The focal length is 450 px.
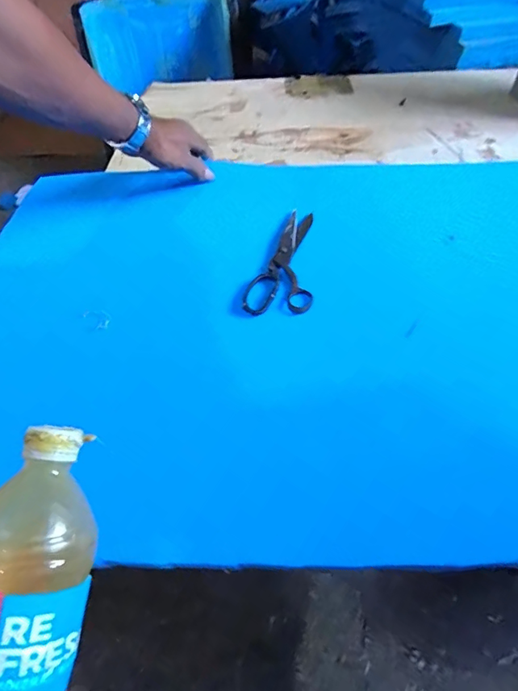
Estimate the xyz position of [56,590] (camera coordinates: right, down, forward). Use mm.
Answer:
(-113, 137, 253)

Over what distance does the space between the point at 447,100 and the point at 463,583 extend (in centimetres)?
89.7

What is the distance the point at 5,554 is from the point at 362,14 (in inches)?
56.55

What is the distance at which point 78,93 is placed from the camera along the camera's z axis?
1.464ft

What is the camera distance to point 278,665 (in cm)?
72.9

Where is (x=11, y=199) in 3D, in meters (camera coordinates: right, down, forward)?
(-0.876, -0.517, 1.598)

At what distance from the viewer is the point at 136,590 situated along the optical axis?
0.80 m

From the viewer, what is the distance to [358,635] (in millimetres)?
747

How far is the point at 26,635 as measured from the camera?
242 millimetres

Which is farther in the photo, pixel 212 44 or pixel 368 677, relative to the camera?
pixel 212 44

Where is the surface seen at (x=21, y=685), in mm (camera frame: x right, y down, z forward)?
(-125, 179, 238)

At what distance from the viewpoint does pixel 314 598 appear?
2.578 feet

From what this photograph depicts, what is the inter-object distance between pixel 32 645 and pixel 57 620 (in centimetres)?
1.6

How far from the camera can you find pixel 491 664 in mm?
714

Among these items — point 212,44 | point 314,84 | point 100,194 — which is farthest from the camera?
point 212,44

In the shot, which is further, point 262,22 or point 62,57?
point 262,22

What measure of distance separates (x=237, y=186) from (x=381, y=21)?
817 millimetres

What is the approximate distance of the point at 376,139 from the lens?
2.609 feet

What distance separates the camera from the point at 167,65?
1.31 metres

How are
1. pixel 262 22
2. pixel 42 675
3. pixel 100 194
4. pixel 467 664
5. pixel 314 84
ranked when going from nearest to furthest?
pixel 42 675, pixel 100 194, pixel 467 664, pixel 314 84, pixel 262 22

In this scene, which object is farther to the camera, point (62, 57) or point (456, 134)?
point (456, 134)

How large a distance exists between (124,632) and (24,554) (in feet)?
2.10

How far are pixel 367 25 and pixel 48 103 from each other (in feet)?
3.65
